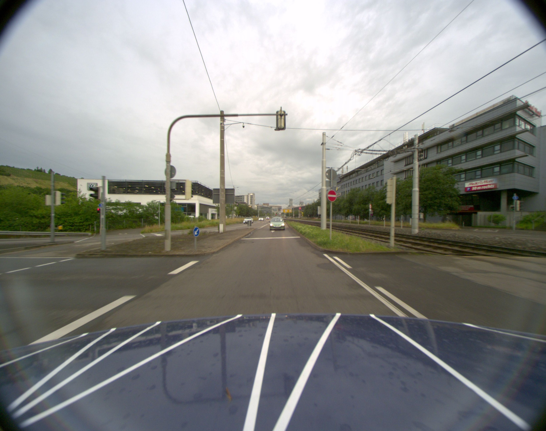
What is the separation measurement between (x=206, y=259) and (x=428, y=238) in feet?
54.1

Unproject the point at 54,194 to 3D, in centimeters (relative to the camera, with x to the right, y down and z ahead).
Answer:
(-1348, -139, 1177)

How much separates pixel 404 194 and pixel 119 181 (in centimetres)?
7548

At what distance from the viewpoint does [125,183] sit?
205 feet

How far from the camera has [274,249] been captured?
964cm

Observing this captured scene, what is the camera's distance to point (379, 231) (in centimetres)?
2136

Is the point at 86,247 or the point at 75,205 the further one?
the point at 75,205

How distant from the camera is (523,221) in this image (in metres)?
24.9

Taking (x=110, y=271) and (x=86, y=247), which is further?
(x=86, y=247)

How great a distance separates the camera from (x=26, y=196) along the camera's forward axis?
1908 centimetres

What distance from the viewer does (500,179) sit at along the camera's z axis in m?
30.6

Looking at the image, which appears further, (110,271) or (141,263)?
(141,263)

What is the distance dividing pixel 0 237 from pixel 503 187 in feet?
205

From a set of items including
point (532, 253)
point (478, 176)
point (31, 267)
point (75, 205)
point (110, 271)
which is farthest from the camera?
point (478, 176)

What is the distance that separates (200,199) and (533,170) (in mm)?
74433

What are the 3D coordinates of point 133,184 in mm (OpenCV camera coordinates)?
(-45877, -10879, 62371)

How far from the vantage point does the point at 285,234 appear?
17.4 m

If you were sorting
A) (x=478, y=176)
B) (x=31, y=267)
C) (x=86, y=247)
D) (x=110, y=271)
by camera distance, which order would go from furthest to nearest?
(x=478, y=176), (x=86, y=247), (x=31, y=267), (x=110, y=271)

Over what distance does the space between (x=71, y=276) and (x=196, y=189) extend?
72.0 metres

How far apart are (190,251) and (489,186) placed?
46460 mm

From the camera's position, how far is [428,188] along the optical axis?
101 feet

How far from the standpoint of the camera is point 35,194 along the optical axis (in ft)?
66.8

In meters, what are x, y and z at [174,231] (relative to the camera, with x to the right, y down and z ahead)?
(-13.42, 1.88, 25.87)
